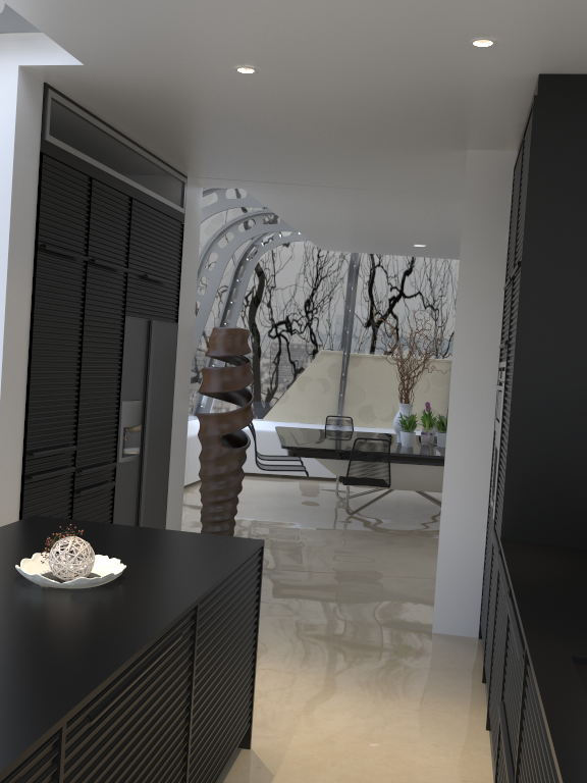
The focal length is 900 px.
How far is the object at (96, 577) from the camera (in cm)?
284.7
